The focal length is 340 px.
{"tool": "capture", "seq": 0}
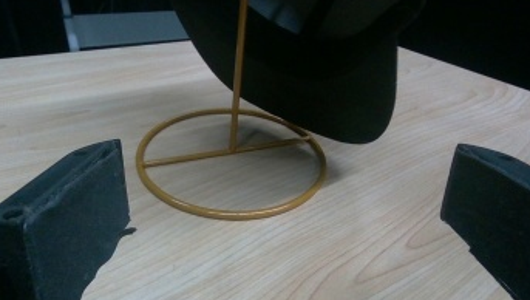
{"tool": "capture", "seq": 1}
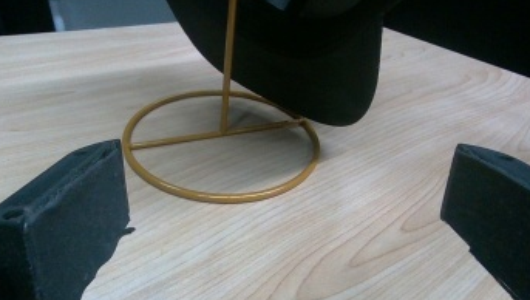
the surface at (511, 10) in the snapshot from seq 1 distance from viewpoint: 89.3 cm
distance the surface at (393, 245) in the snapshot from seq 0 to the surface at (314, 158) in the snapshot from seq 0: 10.1 cm
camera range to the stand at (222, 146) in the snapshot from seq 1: 27.0 cm
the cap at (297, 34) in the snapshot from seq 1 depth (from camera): 21.0 cm
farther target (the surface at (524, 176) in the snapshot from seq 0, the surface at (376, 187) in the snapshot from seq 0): the surface at (376, 187) in the snapshot from seq 0
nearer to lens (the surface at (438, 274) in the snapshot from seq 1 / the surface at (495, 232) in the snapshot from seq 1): the surface at (495, 232) in the snapshot from seq 1
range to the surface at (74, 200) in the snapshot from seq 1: 6.9 cm
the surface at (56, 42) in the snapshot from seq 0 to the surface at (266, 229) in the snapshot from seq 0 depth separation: 127.9 cm
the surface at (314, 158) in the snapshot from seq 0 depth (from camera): 29.6 cm
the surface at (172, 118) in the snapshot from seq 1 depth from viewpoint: 29.8 cm
